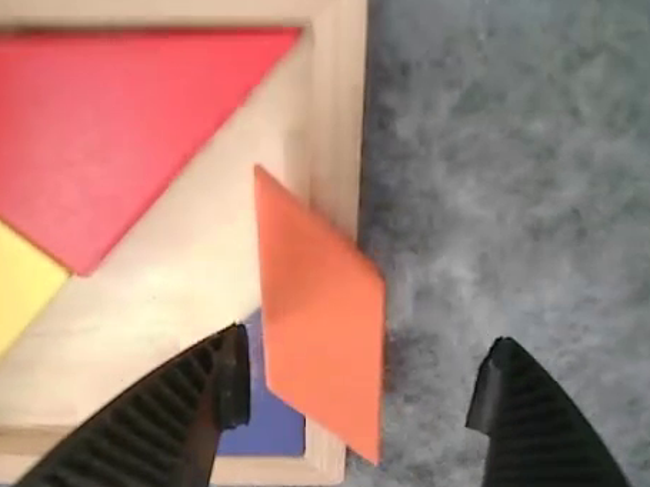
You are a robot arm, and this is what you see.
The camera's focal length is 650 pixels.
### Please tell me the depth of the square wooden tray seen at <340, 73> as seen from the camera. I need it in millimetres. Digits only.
127

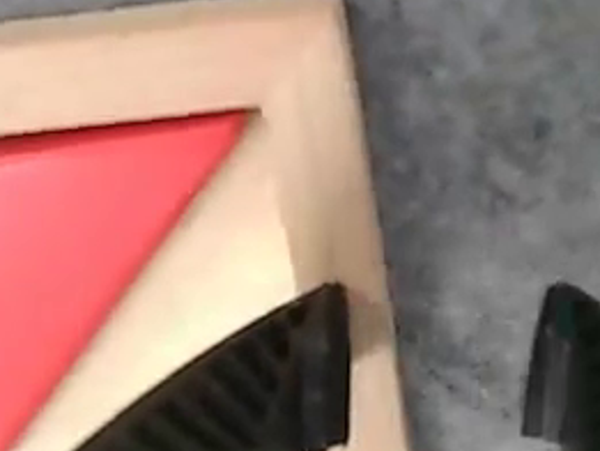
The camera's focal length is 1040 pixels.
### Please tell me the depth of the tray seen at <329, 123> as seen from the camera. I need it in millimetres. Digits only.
112

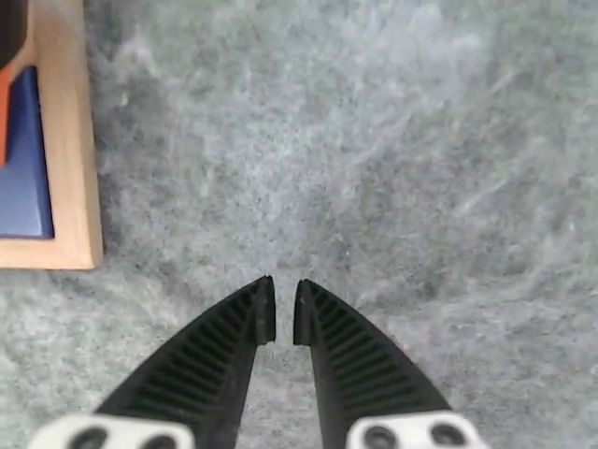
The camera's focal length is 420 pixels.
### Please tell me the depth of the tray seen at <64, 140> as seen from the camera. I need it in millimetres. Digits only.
126

